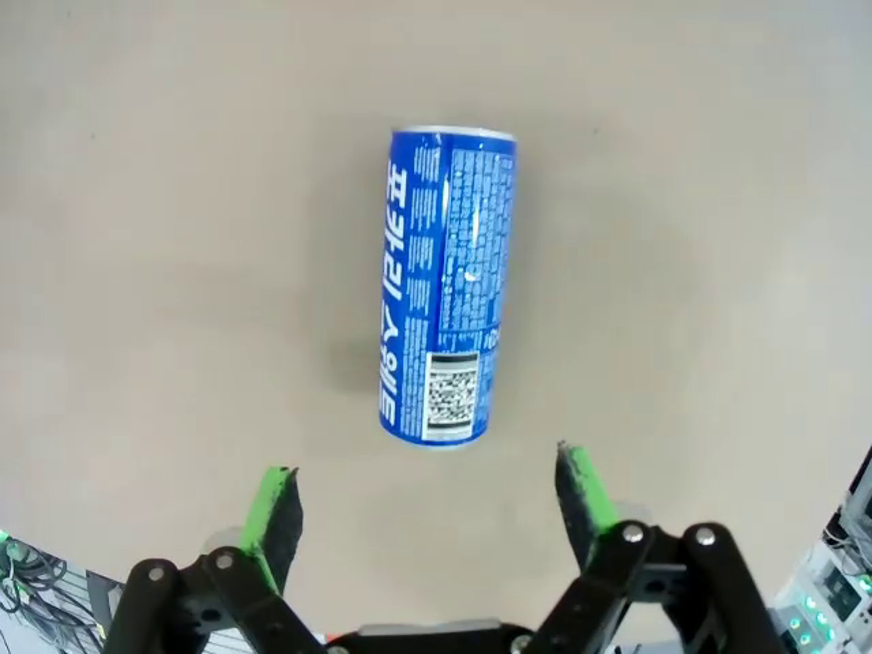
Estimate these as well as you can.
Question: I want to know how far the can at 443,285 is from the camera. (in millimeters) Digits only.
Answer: 186

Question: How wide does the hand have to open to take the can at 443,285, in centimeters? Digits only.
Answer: 5.1

